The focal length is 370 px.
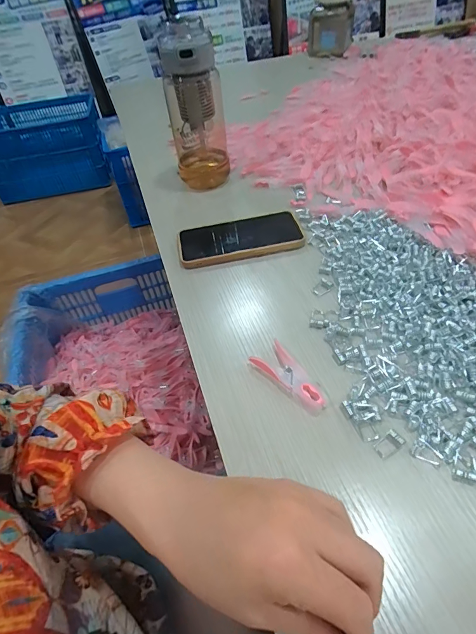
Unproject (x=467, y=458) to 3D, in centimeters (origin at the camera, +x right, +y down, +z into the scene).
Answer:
(17.0, 10.4, 27.2)

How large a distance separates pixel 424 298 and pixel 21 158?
2.472 metres

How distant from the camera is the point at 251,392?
33.1 centimetres

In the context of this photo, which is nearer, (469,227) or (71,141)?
(469,227)

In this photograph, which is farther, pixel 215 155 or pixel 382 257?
pixel 215 155

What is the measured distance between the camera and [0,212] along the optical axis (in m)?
2.075

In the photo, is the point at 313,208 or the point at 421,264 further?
the point at 313,208

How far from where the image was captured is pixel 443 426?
0.289 m

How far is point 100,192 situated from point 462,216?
197.3 centimetres

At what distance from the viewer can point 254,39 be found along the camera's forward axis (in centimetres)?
220.1

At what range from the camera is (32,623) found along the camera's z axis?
0.213 m

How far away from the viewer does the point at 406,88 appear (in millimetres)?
763

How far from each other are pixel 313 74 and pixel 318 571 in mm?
1106

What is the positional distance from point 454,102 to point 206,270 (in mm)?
548

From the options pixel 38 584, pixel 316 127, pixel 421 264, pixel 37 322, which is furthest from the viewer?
pixel 37 322

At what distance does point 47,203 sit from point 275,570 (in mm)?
2364

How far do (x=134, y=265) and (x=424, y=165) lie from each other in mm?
747

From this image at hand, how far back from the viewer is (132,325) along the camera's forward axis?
107.4 centimetres

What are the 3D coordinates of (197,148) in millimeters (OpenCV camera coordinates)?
(-61, -256, 561)

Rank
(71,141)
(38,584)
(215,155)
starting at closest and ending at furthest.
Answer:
1. (38,584)
2. (215,155)
3. (71,141)

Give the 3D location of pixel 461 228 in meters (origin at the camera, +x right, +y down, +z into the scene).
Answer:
(0.256, -0.101, 0.421)

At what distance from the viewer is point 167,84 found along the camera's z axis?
0.511m

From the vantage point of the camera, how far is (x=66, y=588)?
269mm
